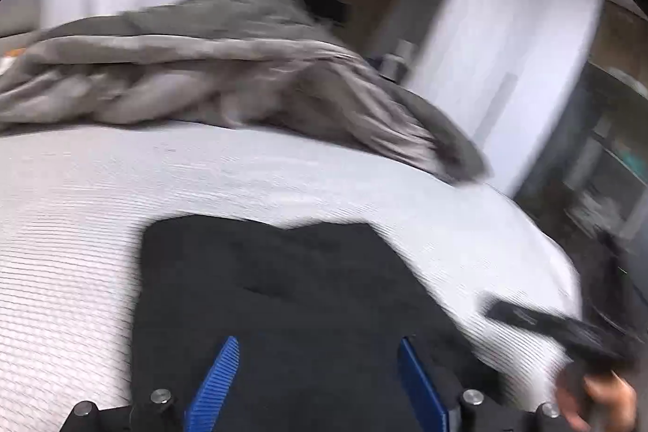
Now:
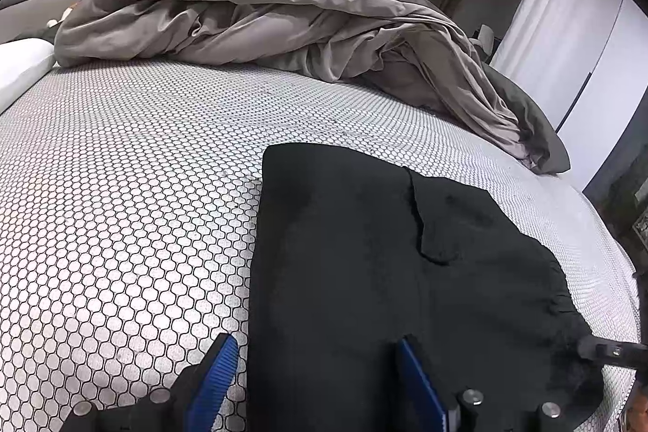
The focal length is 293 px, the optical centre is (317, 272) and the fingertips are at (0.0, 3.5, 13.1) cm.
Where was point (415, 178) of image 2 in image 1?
[281, 233]
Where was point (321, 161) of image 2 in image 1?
[195, 230]
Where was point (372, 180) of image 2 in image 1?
[240, 239]
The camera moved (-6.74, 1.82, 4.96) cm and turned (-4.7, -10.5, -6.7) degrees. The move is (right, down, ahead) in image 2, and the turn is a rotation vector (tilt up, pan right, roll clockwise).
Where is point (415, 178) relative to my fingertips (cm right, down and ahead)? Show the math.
Same point in image 1: (281, 233)
Lens distortion: too large to triangulate
Depth ≈ 21.8 cm
Right of the camera ≈ 7.9 cm
Down from the camera ≈ -7.6 cm
Offset = (right, down, depth) - fingertips = (7.9, -7.6, 21.8) - (0.0, 3.5, 13.1) = (7.9, -11.1, 8.7) cm
Is that point where the fingertips would close? no
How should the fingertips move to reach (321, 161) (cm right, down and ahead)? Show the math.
Same point in image 1: (195, 230)
Lens distortion: too large to triangulate
Depth ≈ 19.6 cm
Right of the camera ≈ 0.3 cm
Down from the camera ≈ -7.8 cm
Offset = (right, down, depth) - fingertips = (0.3, -7.8, 19.6) - (0.0, 3.5, 13.1) = (0.3, -11.3, 6.5) cm
Is that point where the fingertips would close? no
